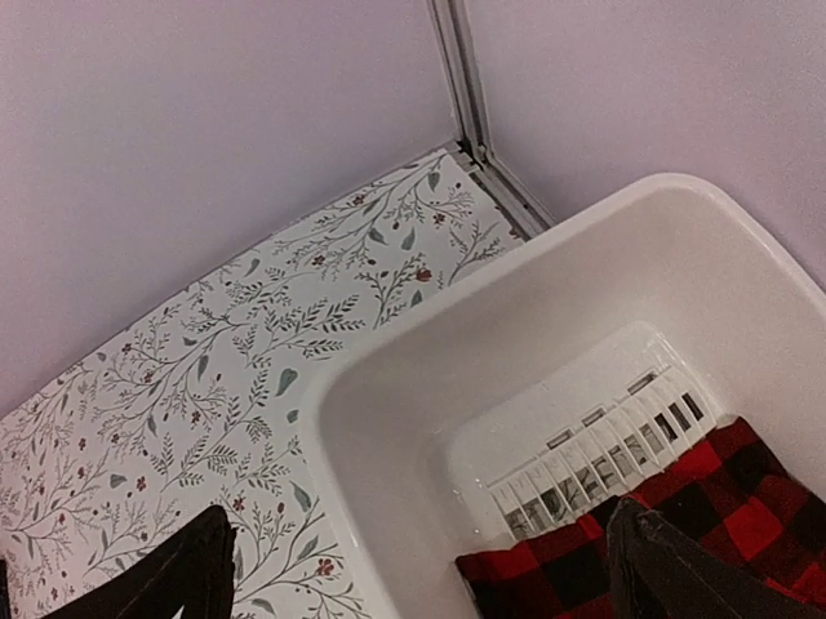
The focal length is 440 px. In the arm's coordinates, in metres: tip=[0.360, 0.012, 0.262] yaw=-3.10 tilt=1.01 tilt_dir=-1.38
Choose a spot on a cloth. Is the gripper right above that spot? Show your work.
Cloth: pixel (727, 495)
Spot straight below the gripper: (495, 539)
Gap right in the image ≈ 0.170 m
Gap up in the image ≈ 0.003 m
Image right, in the arm's axes = (cos(yaw), sin(yaw)) = (cos(-3.10), sin(-3.10)) = (-0.999, -0.042)
Image up, in the arm's axes = (-sin(yaw), cos(yaw)) = (0.042, -0.999)
Move = gap right * image right + gap up * image up = 0.170 * (-0.999, -0.042) + 0.003 * (0.042, -0.999) = (-0.170, -0.010) m
Target = tip + move = (0.360, 0.012) + (-0.170, -0.010) = (0.190, 0.002) m
Distance to move = sqrt((-0.170)^2 + (-0.010)^2) = 0.170 m
Lined up (within 0.02 m)? 0.170 >= 0.02, so no
